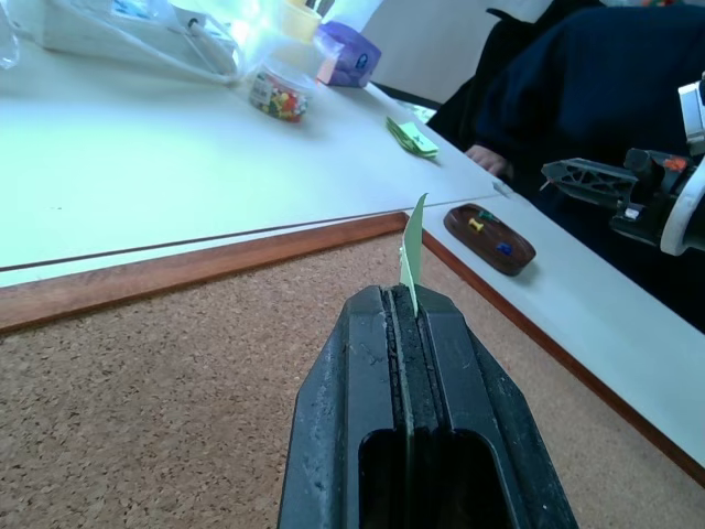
what is distance of the surface at x=3, y=25 to the camera
No need to be exact.
24cm
Has the surface at x=89, y=298 got more than 30cm of space between it and the camera? True or false?
false
Along the viewing direction, how far away is the reddish-brown tray at x=519, y=259? No need to be exact.
41cm
How far is the yellow pushpin at x=476, y=224 from where the picture was taken? No need to be exact.
42cm
Looking at this photo, what's the depth of the surface at x=251, y=204? No need to be exact.
27cm
The surface at x=203, y=428 and the surface at x=454, y=397: which one is nearer to the camera?
the surface at x=454, y=397
Tell me how far into the scene the surface at x=74, y=277 sits, measured from the camera. No need to be exact.
17cm
The surface at x=21, y=371 — depth? No need to be exact.
14cm
